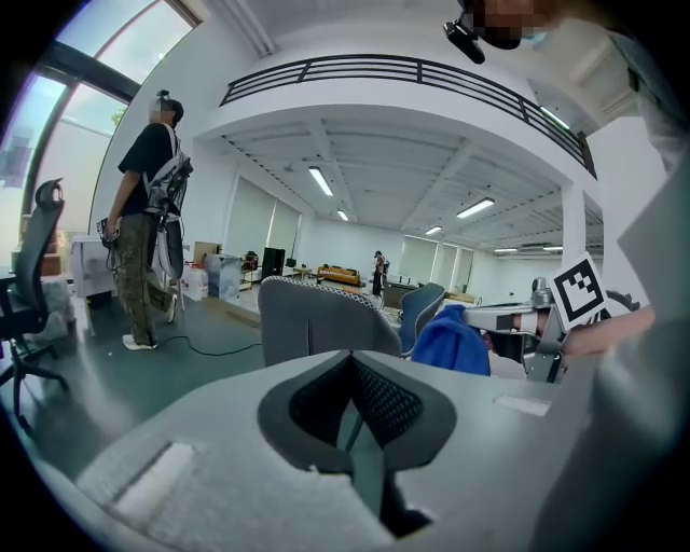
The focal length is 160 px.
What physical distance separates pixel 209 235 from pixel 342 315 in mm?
3391

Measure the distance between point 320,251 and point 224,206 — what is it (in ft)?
10.682

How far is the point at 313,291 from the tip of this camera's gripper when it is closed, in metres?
0.232

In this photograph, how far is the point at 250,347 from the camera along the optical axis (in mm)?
1201

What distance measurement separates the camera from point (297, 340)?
37.9cm

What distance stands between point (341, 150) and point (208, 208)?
98.23 inches

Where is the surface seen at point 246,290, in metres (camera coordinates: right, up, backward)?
(-2.306, -0.370, -3.343)

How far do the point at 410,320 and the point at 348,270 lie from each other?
4.425 m

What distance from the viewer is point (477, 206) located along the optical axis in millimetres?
2409

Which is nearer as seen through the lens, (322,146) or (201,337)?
(201,337)

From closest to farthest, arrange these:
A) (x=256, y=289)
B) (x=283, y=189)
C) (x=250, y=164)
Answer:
(x=250, y=164) < (x=256, y=289) < (x=283, y=189)

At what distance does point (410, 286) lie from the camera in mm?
3807

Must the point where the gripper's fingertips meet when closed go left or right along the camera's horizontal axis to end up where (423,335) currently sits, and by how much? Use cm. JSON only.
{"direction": "right", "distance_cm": 10.9}

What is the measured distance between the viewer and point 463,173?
2.038m

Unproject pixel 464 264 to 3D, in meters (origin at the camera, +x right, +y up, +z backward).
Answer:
(4.040, 0.335, -4.992)

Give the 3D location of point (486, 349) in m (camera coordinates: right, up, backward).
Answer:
(0.192, -0.105, -0.174)

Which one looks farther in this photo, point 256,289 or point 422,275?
point 422,275

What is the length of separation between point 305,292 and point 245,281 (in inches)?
152.50

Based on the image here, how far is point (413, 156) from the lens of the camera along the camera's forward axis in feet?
6.723

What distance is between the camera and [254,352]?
3.807 feet

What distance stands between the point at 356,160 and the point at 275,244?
139.63 inches

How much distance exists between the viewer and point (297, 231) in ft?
18.112

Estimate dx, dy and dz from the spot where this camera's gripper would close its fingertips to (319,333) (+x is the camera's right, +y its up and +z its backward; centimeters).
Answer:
(-7.2, -8.1, -24.2)

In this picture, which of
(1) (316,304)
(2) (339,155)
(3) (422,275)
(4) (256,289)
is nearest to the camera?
(1) (316,304)

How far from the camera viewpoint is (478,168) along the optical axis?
1.792 metres

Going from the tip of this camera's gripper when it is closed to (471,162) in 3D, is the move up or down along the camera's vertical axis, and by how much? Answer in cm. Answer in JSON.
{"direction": "up", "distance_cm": 165.7}
